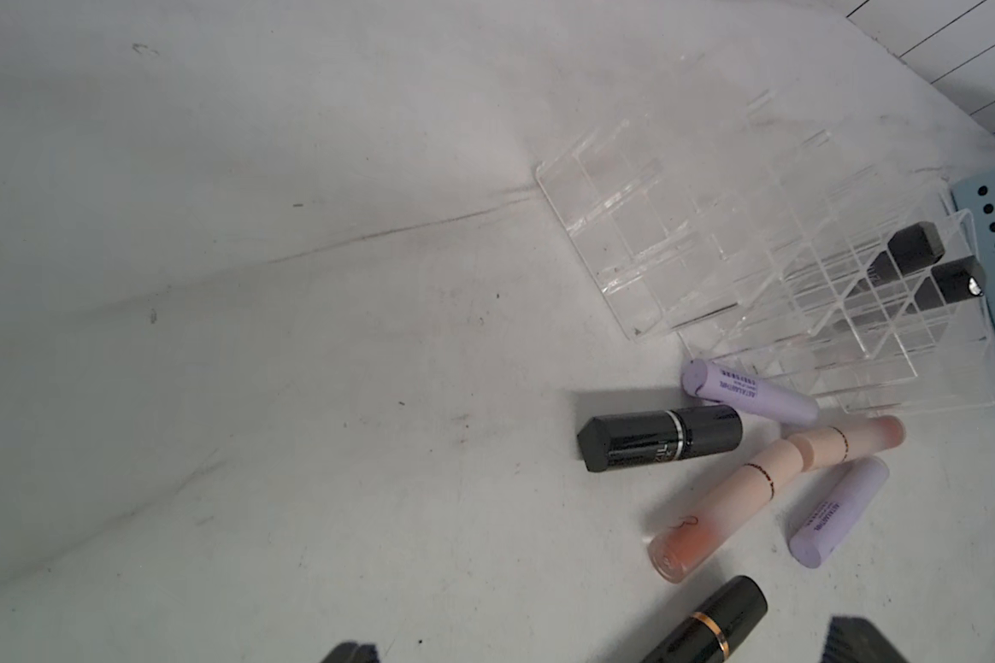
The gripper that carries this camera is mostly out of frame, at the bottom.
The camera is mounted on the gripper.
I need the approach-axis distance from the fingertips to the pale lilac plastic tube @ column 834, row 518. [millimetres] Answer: Approximately 160 millimeters.
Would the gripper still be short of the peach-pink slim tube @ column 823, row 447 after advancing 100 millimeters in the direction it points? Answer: Yes.
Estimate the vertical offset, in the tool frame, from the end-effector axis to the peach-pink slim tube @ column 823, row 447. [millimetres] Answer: Down by 94 millimeters.
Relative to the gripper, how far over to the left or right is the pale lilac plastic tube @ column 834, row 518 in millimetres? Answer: Right by 134 millimeters.
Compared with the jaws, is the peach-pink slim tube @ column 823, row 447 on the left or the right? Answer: Right.
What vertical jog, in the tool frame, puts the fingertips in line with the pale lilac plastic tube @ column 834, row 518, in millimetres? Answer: Down by 122 millimeters.
